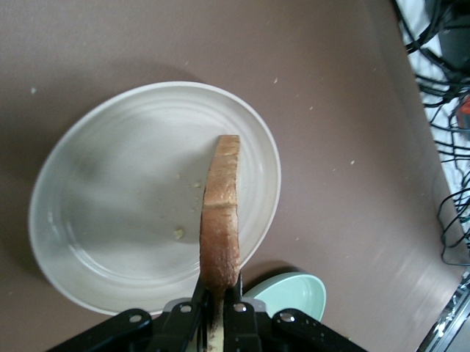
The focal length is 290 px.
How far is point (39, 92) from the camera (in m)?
0.17
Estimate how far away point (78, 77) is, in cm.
18.0
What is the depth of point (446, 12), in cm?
35.0
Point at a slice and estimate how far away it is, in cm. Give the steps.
Pixel: (221, 213)
Endpoints: (201, 216), (236, 216)
Apparent size = 236 - 201 = 35 px
Actual size ~ 1.8 cm
Distance from the camera = focal length * actual size / apparent size = 290 * 1.8 / 35 = 14.9 cm
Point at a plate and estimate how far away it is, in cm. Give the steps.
Pixel: (111, 213)
Endpoints: (37, 263), (267, 129)
Apparent size = sqrt((267 - 37)**2 + (263 - 129)**2) = 266 px
Actual size ~ 20.3 cm
Distance from the camera = focal length * actual size / apparent size = 290 * 20.3 / 266 = 22.1 cm
